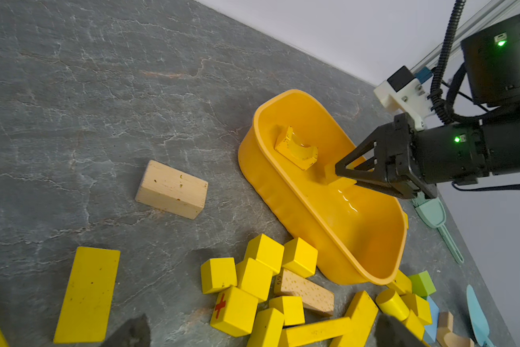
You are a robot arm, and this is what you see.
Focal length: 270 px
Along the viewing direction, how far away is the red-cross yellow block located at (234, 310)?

Approximately 231 mm

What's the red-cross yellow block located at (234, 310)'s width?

Approximately 36 mm

